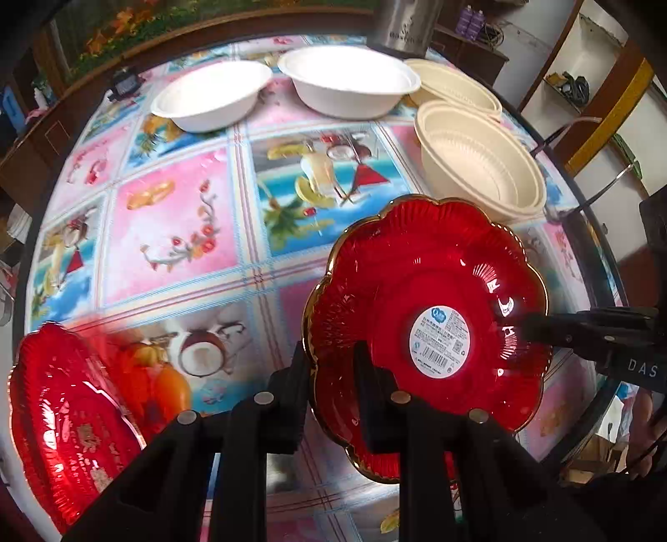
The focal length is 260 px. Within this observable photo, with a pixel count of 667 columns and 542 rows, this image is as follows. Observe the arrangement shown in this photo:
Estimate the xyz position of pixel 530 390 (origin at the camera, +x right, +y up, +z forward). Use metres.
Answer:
(0.127, -0.070, 0.117)

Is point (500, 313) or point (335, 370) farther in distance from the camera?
point (500, 313)

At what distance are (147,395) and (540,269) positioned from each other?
352 millimetres

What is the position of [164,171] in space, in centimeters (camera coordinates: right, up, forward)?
(-16.2, 10.6, 19.2)

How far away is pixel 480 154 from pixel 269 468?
350mm

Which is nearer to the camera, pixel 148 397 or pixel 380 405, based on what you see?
pixel 380 405

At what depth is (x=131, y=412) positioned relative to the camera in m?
0.119

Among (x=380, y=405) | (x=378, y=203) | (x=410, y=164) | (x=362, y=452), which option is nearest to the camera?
(x=380, y=405)

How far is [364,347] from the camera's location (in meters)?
0.112

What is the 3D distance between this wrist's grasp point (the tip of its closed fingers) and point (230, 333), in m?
0.067

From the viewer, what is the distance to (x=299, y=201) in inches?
7.45

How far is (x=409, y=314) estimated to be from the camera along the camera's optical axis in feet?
0.478

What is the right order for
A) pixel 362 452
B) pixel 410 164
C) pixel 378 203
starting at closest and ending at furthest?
pixel 362 452 → pixel 378 203 → pixel 410 164

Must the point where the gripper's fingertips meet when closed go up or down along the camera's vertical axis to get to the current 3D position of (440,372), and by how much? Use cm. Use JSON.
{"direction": "down", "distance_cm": 2.1}

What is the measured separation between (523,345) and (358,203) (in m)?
0.163

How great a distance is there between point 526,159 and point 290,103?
0.270 metres

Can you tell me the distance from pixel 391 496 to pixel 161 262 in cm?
22.8

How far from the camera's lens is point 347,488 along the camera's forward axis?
0.387 ft

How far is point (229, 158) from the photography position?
0.658 feet

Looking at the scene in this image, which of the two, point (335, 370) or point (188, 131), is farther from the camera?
point (188, 131)

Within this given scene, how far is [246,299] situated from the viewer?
0.520 ft

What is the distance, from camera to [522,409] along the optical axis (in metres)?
0.111

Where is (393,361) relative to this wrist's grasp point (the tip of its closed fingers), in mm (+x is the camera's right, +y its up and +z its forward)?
(34, -11, 7)

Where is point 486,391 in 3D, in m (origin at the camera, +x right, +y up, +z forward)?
(0.103, -0.074, 0.137)

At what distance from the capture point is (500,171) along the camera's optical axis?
224mm

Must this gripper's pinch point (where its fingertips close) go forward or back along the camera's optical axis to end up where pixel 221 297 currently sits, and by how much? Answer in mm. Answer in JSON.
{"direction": "forward", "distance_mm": 27}

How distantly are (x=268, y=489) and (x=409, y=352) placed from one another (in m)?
0.122
